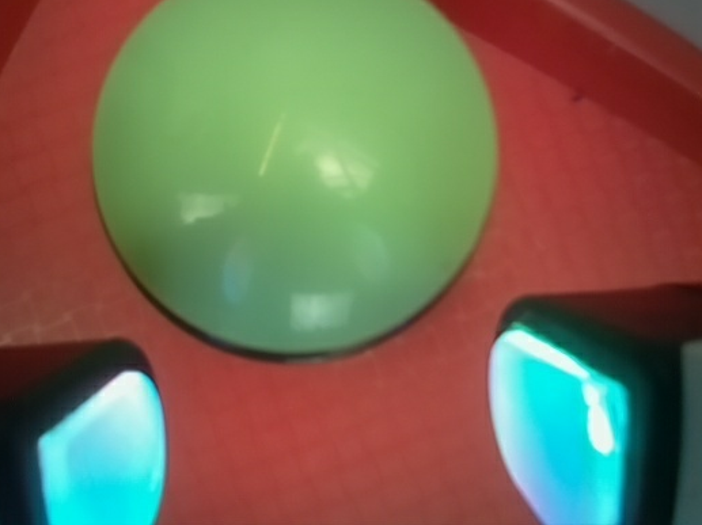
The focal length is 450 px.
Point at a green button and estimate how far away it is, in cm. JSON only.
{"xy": [293, 147], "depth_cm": 7.2}
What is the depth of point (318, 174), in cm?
7.2
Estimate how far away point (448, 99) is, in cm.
7.6
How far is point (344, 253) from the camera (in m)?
0.07
